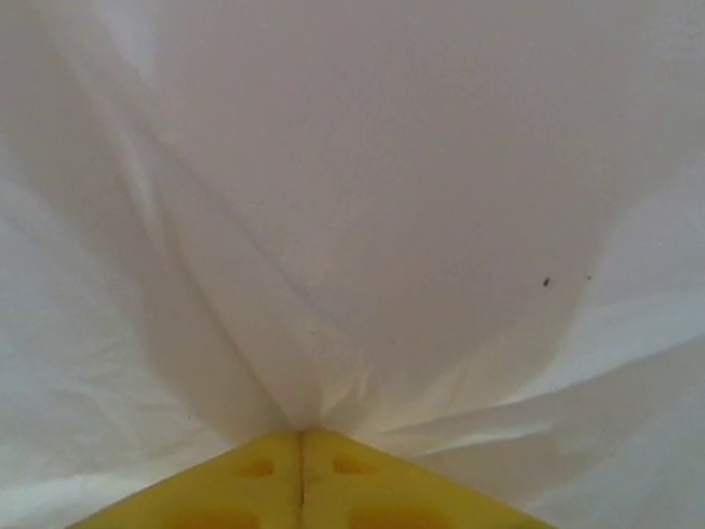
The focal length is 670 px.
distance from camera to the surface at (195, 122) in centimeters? 7.8
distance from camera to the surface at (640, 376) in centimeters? 8.9
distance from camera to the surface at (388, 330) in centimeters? 8.6
